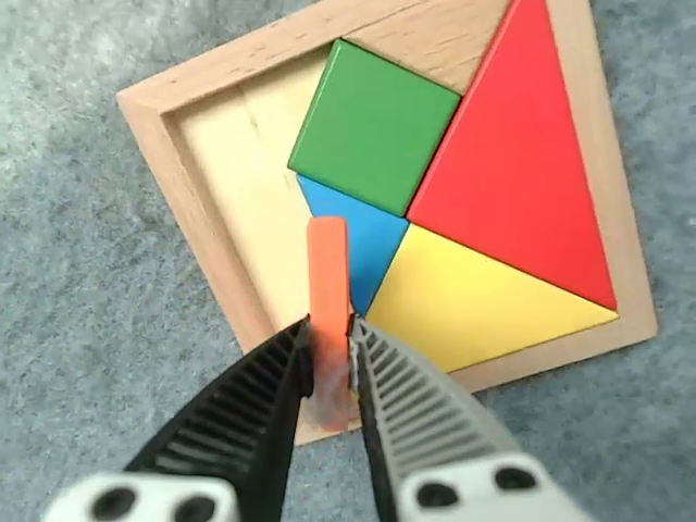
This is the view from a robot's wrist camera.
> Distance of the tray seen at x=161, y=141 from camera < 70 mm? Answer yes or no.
no
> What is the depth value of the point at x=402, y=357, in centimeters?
10.8 cm
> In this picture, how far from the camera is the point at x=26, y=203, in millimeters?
151 mm
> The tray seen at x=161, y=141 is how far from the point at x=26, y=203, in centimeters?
5.3 cm
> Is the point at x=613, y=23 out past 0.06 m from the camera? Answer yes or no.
yes
